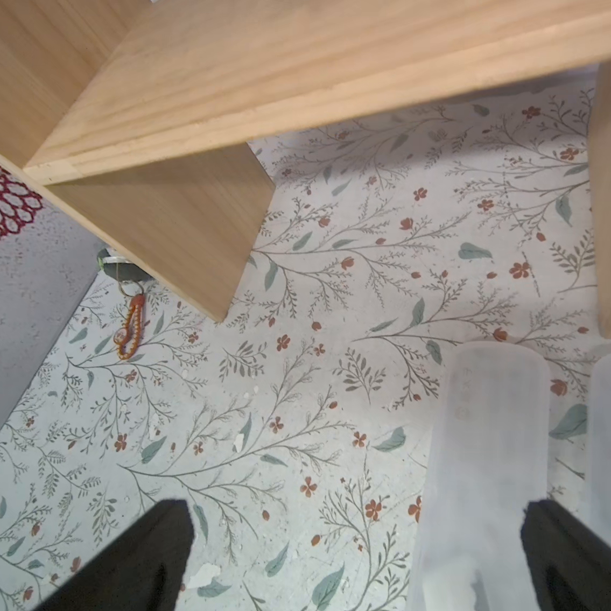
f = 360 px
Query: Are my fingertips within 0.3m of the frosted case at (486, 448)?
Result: Yes
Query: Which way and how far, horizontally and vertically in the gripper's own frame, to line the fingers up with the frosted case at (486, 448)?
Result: 0.091m to the right / 0.106m down
